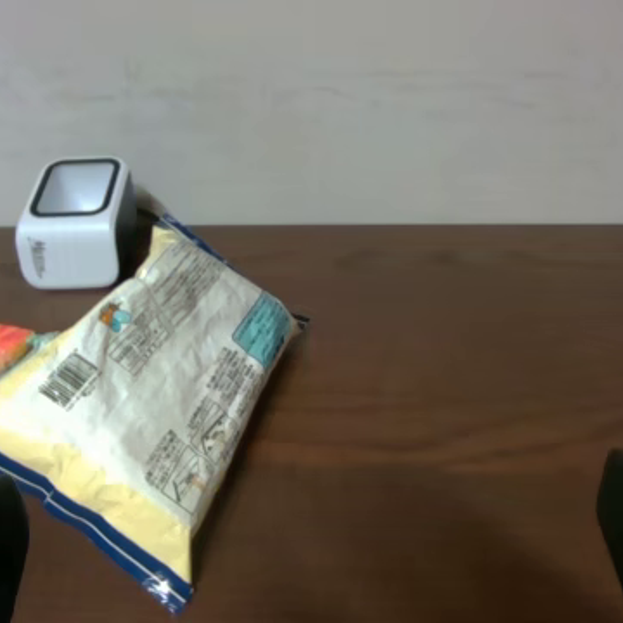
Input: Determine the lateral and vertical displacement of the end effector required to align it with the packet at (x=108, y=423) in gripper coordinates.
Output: To center the packet at (x=108, y=423) on the tool axis, the gripper moves 8.8cm left and 8.3cm down.
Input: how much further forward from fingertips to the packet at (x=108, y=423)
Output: 13.9cm more.
